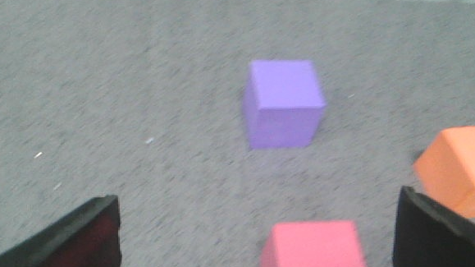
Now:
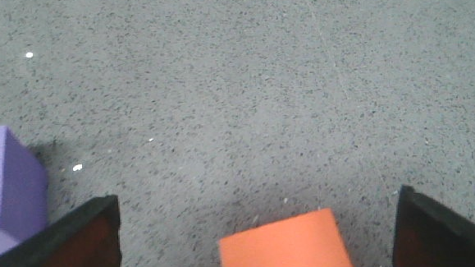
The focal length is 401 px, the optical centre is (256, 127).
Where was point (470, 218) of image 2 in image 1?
out of view
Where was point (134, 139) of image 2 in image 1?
[344, 93]
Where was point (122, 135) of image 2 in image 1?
[336, 90]
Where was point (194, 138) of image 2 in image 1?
[379, 98]
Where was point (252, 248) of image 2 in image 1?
[462, 133]
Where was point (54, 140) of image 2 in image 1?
hidden
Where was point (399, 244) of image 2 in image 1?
on the gripper
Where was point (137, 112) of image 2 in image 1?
[341, 79]
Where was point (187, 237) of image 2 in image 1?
[389, 147]
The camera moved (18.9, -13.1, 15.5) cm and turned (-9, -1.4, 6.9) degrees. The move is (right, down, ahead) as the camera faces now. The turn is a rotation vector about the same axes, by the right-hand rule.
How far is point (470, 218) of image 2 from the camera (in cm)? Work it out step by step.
In image 1: out of view, so can't triangulate
Estimated depth ~ 27.4 cm
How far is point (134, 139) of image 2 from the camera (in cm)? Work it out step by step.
In image 1: (344, 93)
Lens distortion: small
Corrected for the turn = (344, 93) rotated by (9, 1.4, -6.9) degrees = (348, 16)
Shift in x = 348 - 134 = 214 px
Pixels from centre = 348 - 256 = 92 px
Depth = (focal length * move right - pixels from centre * move ahead) / shift = (401 * 18.9 - 92 * 15.5) / 214 = (7578.9 - 1426) / 214 = 6152.9 / 214 = 28.8 cm
